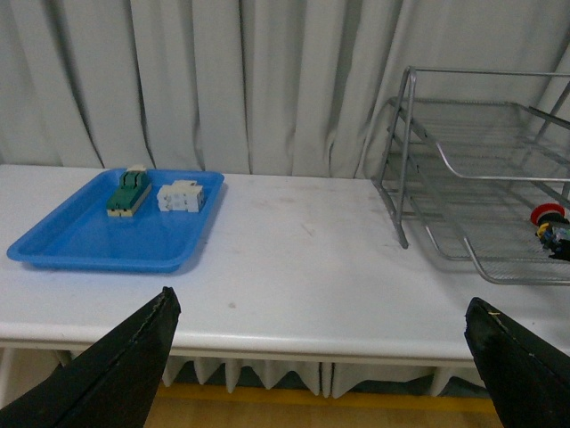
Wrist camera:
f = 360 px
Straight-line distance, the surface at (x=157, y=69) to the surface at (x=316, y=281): 499 mm.
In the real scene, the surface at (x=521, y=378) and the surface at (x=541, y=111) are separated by 731 mm, point to point.
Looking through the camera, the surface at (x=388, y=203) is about 691 mm away.
